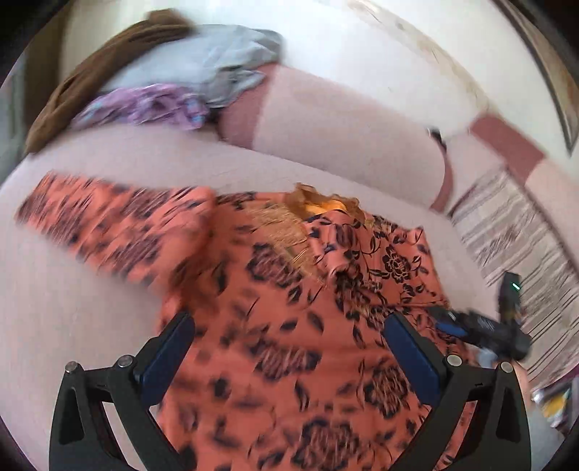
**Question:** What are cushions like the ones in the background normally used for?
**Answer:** They are used to support the body and make sitting or lying down more comfortable.

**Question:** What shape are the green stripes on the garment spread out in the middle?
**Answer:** The garment has no green stripes; it is reddish-orange with a dark floral pattern.

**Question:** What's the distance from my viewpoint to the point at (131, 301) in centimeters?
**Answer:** Around 18.4 cm.

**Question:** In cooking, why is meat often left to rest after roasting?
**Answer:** Resting helps the meat hold on to its juices when it is cut.

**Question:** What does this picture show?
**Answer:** A reddish-orange garment with a dark floral pattern lies spread on a pale padded surface, with cushions and other fabrics behind it and black gripper fingers at the bottom edge.

